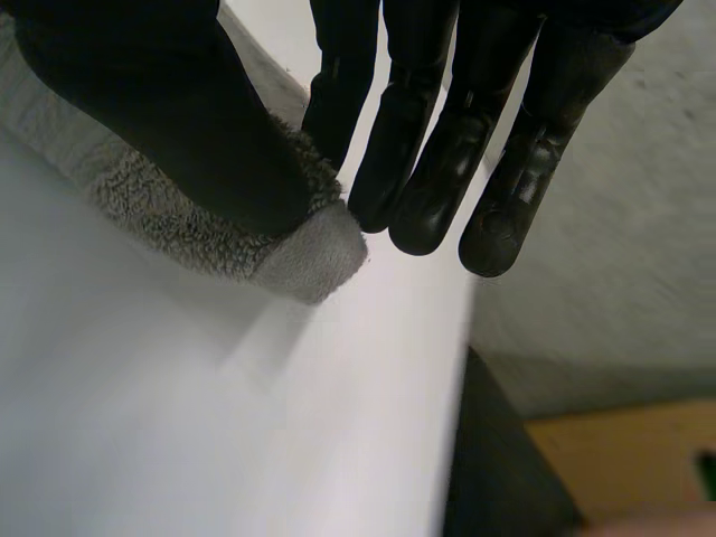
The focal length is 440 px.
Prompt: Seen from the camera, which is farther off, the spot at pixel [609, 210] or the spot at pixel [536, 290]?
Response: the spot at pixel [536, 290]

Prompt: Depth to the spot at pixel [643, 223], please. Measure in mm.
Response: 635 mm

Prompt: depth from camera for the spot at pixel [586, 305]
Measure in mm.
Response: 751 mm

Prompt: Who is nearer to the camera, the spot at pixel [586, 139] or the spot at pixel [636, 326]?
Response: the spot at pixel [586, 139]

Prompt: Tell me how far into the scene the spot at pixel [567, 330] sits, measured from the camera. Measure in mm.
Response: 797 mm

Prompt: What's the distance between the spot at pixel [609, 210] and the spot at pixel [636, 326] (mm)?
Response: 234 mm

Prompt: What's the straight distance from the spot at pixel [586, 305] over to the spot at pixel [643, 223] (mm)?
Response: 177 mm

